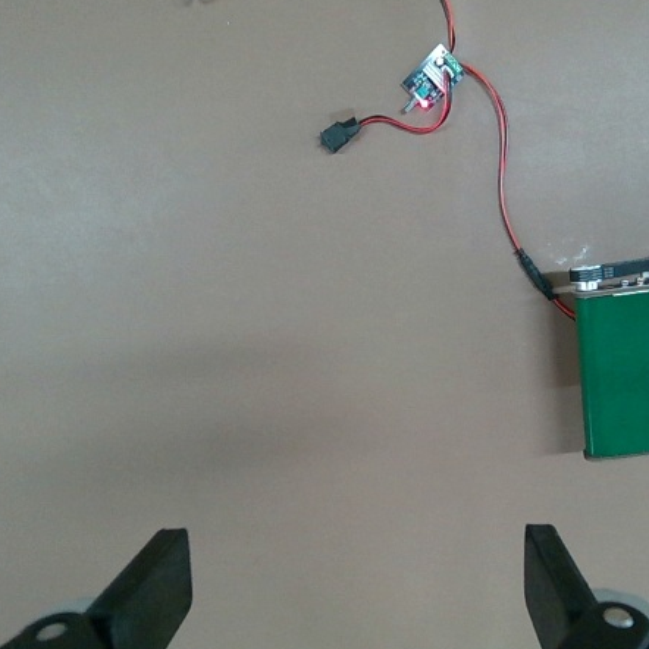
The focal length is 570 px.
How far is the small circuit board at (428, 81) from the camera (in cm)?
50.7
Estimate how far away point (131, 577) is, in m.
0.123
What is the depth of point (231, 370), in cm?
57.7
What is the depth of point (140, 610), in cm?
12.1
